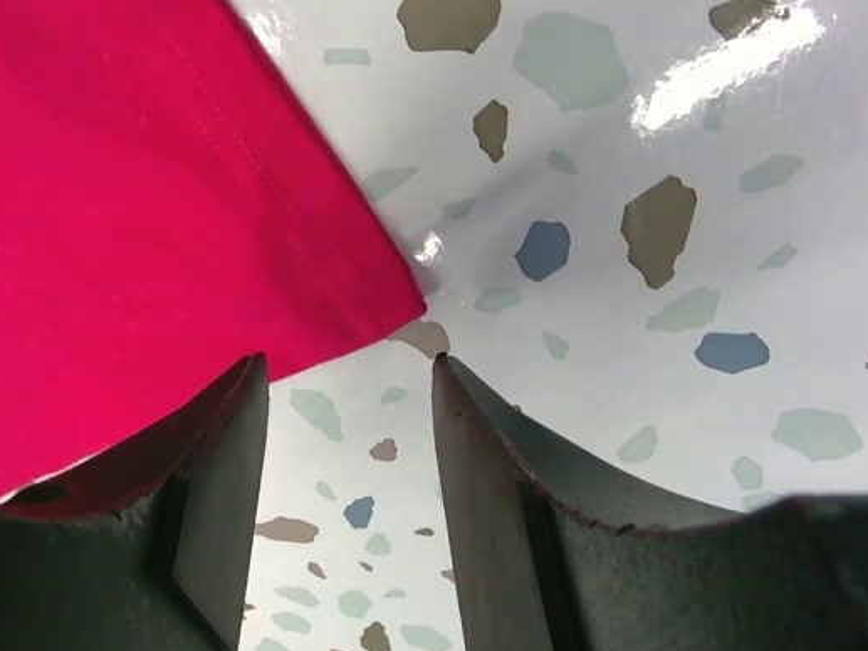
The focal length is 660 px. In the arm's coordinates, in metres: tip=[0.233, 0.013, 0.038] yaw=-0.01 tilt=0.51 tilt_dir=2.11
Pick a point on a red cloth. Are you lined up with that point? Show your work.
Red cloth: at (78, 202)
Going straight down, the gripper lands at: (381, 311)
Error right in the image ≈ -0.087 m
Error up in the image ≈ 0.024 m
Image right, in the arm's axes = (cos(yaw), sin(yaw)) = (cos(-0.01), sin(-0.01)) = (1.000, -0.010)
Image up, in the arm's axes = (-sin(yaw), cos(yaw)) = (0.010, 1.000)
Move = error right · image right + error up · image up = -0.087 · (1.000, -0.010) + 0.024 · (0.010, 1.000) = (-0.087, 0.025) m
Target = tip + move = (0.233, 0.013) + (-0.087, 0.025) = (0.146, 0.038) m
Distance to move = √((-0.087)² + 0.025²) = 0.091 m
Lined up (within 0.02 m)? 0.091 ≥ 0.02, so no
